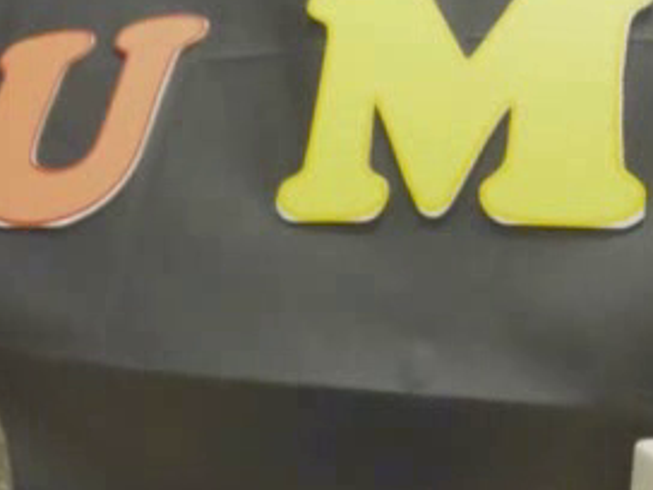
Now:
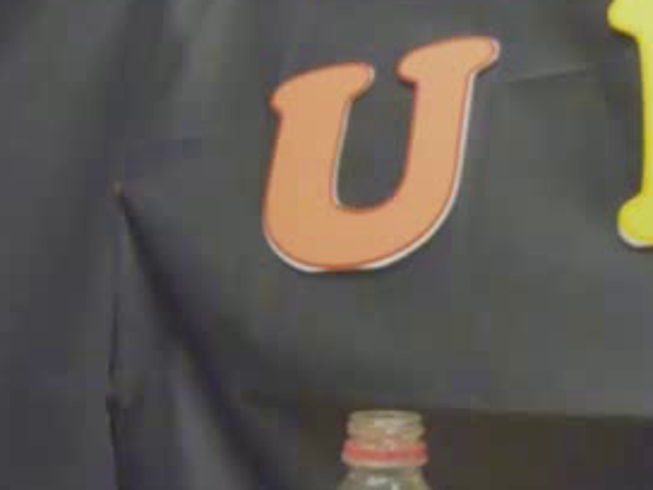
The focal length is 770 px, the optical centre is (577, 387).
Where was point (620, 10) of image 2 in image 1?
[319, 0]
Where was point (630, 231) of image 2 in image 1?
[285, 207]
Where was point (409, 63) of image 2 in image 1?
[126, 35]
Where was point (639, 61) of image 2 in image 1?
[324, 48]
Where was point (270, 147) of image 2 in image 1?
out of view
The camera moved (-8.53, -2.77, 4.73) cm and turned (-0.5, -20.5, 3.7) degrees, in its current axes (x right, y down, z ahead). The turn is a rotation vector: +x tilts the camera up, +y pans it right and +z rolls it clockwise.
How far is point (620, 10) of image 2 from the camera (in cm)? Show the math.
Match in image 1: (319, 0)
Lens distortion: too large to triangulate
Depth ≈ 69.4 cm
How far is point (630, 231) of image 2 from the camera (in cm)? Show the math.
Match in image 1: (285, 207)
Lens distortion: too large to triangulate
Depth ≈ 68.2 cm
